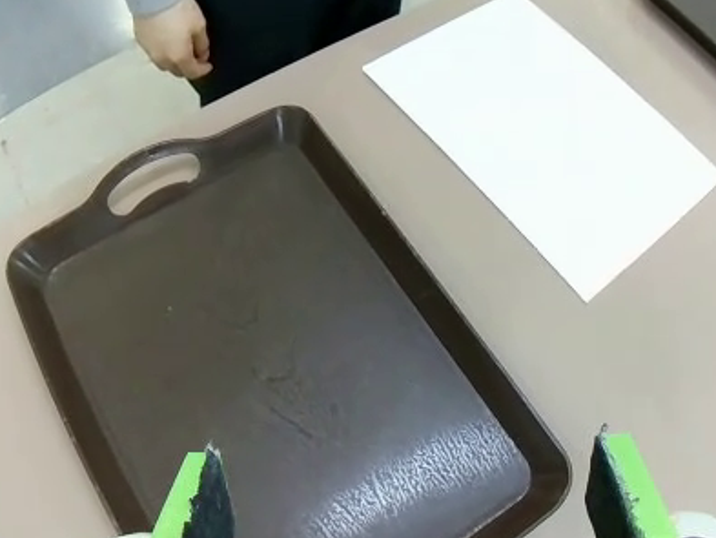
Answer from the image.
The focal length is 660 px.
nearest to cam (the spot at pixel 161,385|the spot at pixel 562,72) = spot at pixel 161,385
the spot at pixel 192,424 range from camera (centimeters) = 46
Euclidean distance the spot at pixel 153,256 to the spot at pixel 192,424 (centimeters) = 14
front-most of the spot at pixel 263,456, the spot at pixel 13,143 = spot at pixel 263,456
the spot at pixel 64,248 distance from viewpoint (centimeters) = 51
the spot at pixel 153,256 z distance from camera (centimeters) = 51
